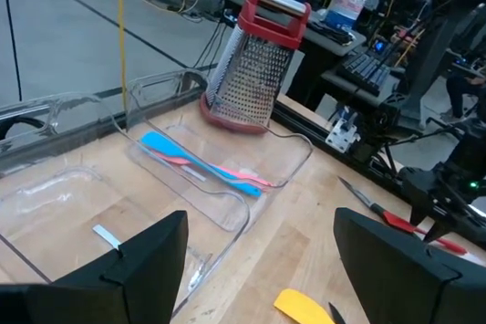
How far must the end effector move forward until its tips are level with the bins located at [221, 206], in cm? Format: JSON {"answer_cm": 29}
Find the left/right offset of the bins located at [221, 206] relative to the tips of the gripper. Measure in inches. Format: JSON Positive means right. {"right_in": -1}
